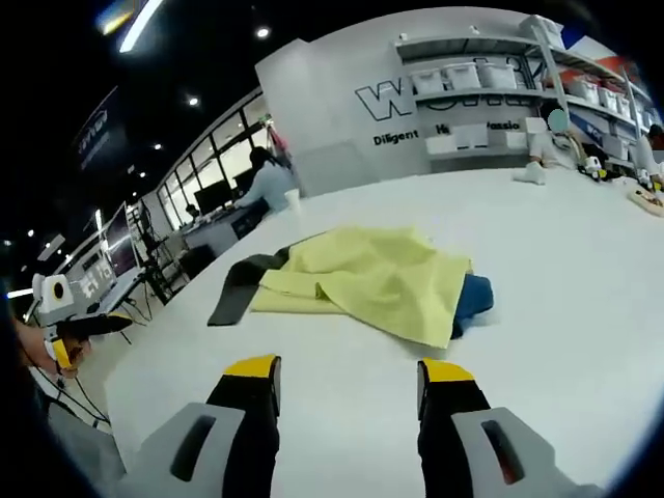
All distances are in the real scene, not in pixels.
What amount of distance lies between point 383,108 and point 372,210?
2099mm

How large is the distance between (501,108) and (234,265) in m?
2.732

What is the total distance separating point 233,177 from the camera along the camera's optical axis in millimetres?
3517

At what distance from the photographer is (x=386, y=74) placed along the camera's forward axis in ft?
5.675

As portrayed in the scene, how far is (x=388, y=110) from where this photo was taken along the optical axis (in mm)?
1983

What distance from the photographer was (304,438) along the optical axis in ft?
0.482

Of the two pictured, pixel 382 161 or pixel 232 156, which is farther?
pixel 232 156

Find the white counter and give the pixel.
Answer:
(550,301)

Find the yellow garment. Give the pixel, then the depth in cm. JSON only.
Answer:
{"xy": [363, 275], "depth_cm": 30.8}

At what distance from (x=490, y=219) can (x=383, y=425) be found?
0.408 meters

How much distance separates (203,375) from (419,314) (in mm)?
303

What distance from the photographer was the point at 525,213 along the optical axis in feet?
1.131

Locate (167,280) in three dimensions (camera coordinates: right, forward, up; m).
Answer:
(-3.216, 3.002, -0.352)

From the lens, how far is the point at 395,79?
173.7 cm

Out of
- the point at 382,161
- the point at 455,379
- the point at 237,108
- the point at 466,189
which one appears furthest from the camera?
the point at 237,108

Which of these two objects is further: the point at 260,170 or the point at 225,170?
the point at 225,170

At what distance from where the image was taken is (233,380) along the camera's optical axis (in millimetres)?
73

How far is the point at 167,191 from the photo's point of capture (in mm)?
4466

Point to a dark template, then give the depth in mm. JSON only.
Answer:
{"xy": [237, 288], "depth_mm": 419}

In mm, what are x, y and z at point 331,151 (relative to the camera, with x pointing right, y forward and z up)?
(-83, 1177, 641)
